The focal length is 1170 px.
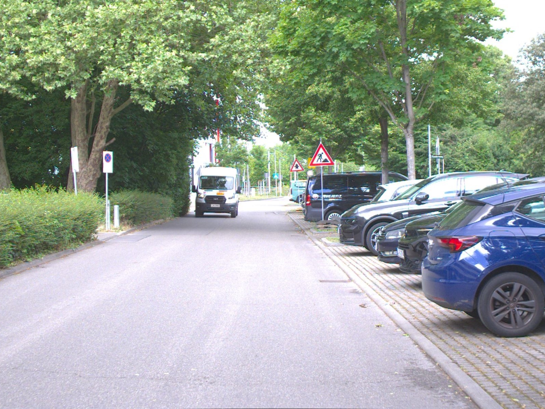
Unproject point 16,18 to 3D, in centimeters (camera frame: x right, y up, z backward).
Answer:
(-792, 571, -3603)

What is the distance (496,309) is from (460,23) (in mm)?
17571

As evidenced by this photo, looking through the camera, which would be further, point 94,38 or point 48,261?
point 94,38

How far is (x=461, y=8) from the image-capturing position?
27.0 metres

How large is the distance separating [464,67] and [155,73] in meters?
9.26

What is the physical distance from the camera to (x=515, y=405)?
810 centimetres

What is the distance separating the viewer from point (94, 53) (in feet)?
118

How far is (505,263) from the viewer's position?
1108 centimetres

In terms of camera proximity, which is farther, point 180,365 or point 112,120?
point 112,120

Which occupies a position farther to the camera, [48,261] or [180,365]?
[48,261]

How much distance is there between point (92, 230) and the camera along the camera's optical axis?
2784 centimetres

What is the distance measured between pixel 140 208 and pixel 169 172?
37.1 ft

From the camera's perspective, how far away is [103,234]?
30.1 meters

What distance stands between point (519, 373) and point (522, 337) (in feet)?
5.66

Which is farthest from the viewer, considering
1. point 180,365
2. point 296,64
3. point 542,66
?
point 542,66

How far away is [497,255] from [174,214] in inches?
1581

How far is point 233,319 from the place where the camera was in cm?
1356

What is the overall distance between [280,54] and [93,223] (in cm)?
1104

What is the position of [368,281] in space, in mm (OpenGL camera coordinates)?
(1536, -1222, -18754)

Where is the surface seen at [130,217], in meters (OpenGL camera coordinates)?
(-4.69, -0.42, -38.65)

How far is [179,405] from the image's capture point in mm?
8221

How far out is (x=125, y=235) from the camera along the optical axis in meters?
35.2

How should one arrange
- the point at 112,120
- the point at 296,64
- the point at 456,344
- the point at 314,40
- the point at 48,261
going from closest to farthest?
the point at 456,344
the point at 48,261
the point at 314,40
the point at 296,64
the point at 112,120
